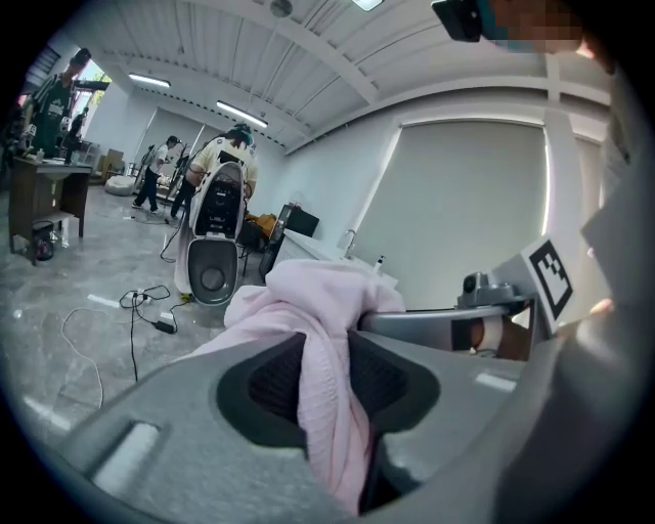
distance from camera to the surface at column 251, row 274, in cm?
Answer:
185.9cm
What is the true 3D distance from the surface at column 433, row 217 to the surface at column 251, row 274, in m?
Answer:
2.058m
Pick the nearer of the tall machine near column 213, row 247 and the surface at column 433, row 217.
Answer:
the tall machine near column 213, row 247
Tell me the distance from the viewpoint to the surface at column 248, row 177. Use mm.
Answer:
909mm
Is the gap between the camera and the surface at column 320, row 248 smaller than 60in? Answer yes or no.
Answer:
yes
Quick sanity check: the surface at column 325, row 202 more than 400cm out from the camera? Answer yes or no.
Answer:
no
